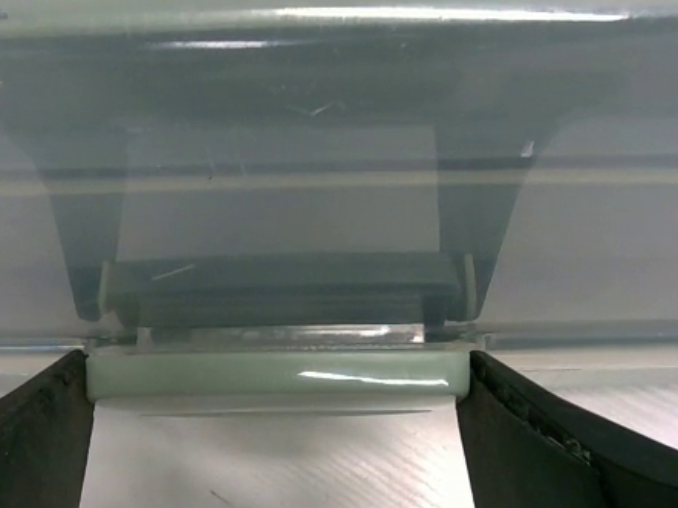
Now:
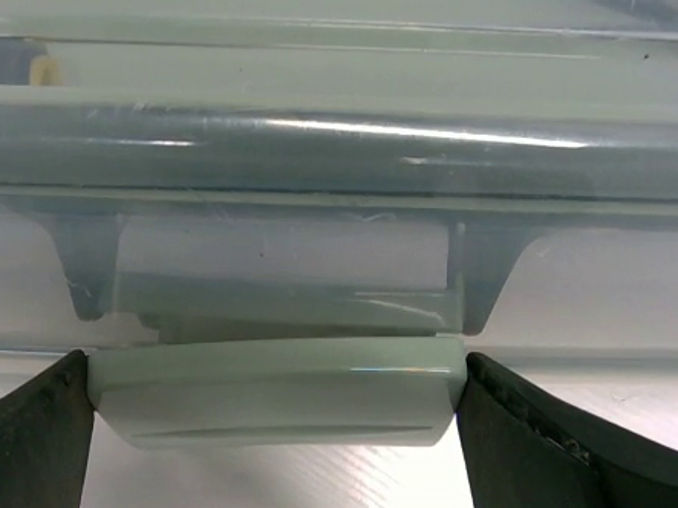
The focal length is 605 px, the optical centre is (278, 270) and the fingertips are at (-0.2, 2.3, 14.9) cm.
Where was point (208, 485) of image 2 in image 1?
[207, 466]
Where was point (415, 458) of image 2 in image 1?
[422, 435]
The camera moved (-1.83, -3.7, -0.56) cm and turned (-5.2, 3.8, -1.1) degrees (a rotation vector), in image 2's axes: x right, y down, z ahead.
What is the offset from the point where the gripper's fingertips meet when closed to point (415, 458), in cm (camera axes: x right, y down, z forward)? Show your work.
In image 1: (422, 435)
Lens distortion: small
With the camera's turn undone = (422, 435) rotated by (5.2, -3.8, 1.1) degrees = (375, 378)
Shift in y = 378 - 458 = -80 px
Pixels from centre = 378 - 270 = 108 px
Depth = (focal length · move down - pixels from centre · move ahead) / shift = (605 · (-3.7) - 108 · (-0.56)) / (-80) = (-2238.5 - (-60.48)) / (-80) = -2178.02 / (-80) = 27.2 cm
Right of the camera = (x - centre x) · depth / focal length = (415 - 278) · 27.2 / 605 = 6.2 cm
Down from the camera = (y - centre y) · depth / focal length = (458 - 270) · 27.2 / 605 = 8.5 cm
Offset = (right, down, depth) - fingertips = (6.2, 8.5, 27.2) - (-0.2, 2.3, 14.9) = (6.4, 6.2, 12.3) cm
Would closing now pinch that exact spot? no
